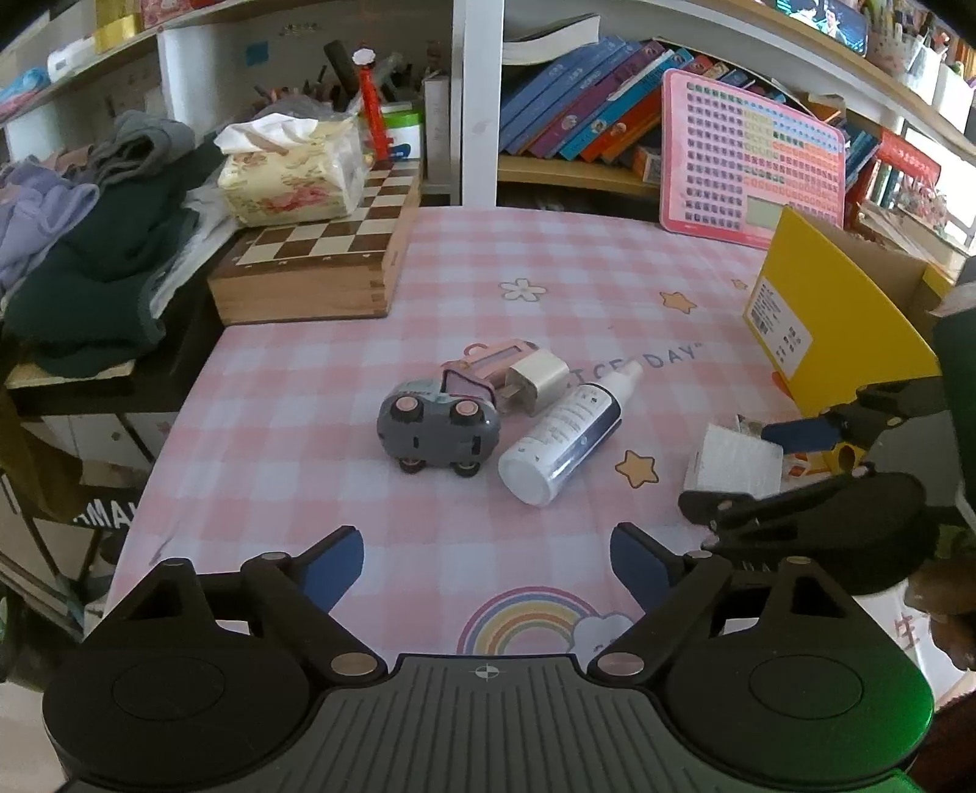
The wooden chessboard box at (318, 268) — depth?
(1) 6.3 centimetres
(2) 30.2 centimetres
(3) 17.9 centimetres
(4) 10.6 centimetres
2
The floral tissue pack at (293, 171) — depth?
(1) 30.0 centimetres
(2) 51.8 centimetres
1
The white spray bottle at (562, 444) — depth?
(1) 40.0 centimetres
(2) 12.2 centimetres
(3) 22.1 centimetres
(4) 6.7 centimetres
3
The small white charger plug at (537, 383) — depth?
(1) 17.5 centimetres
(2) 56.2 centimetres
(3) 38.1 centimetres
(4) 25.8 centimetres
4
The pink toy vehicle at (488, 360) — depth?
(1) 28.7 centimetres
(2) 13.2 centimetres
1
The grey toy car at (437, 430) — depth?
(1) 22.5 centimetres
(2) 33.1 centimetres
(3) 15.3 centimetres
1
